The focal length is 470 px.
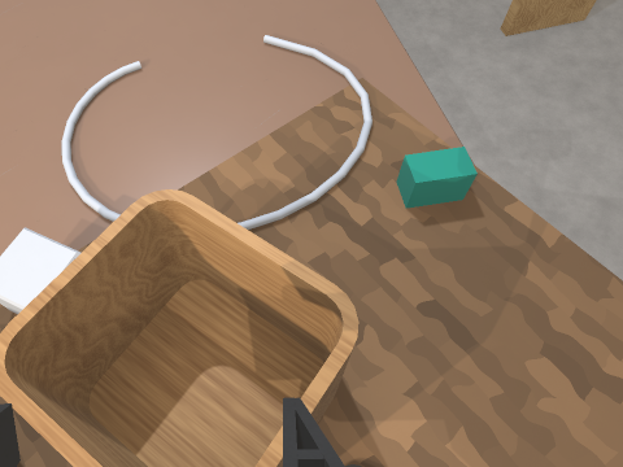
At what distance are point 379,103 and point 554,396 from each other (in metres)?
0.22

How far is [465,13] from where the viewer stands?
1.52 meters

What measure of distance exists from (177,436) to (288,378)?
0.204 ft

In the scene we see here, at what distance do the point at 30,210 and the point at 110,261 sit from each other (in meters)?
0.14

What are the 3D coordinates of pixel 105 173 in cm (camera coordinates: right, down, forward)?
(-14.0, -4.1, 31.2)

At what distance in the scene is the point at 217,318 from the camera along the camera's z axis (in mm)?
260

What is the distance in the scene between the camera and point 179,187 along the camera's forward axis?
308 mm

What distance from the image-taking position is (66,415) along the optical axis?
180 mm

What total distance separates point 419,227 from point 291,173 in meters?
0.09

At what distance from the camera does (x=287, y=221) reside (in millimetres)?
298

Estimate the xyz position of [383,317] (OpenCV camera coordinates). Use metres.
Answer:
(0.040, 0.047, 0.268)

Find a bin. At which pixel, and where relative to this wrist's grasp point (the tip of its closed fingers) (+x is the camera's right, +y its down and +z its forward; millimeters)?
[174, 344], offset (-34, 11, 135)

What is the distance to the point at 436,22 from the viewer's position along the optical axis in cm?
149.8

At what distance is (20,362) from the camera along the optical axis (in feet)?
0.57

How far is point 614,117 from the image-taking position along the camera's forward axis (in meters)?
1.31

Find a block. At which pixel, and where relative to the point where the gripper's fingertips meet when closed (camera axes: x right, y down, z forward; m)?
(25, 269), offset (-0.106, -0.031, 0.116)
